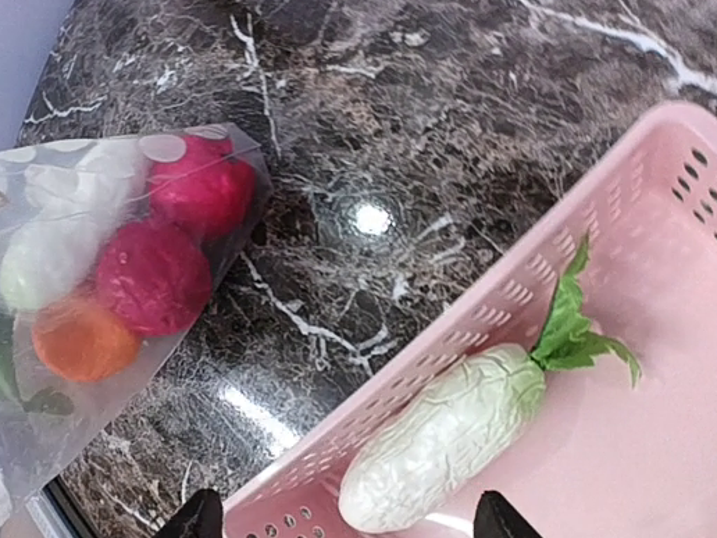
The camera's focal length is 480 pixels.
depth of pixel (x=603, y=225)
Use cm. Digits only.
20.0
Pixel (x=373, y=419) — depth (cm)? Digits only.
22.0
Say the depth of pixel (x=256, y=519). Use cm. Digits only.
22.8
